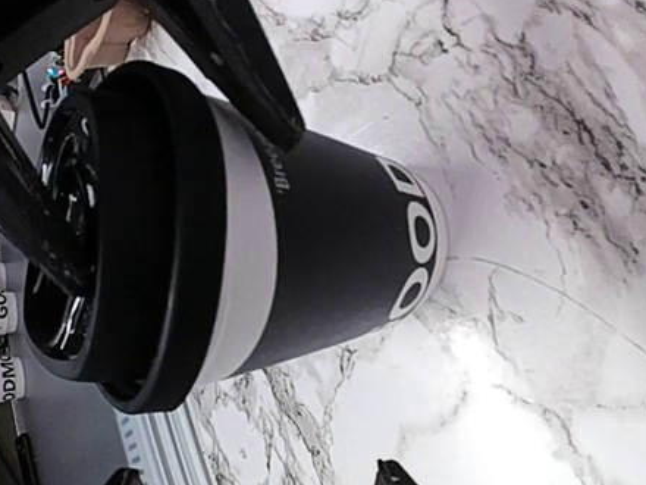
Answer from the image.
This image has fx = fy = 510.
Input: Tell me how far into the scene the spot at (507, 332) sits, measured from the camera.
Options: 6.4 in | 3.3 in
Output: 6.4 in
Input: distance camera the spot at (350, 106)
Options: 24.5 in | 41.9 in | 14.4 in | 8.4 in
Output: 8.4 in
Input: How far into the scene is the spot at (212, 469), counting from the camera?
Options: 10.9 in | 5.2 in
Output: 10.9 in
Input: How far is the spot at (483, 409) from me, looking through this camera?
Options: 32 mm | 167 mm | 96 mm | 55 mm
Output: 167 mm
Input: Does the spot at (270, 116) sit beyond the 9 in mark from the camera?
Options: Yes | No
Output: No
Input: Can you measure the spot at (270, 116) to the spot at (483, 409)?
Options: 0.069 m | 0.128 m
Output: 0.128 m
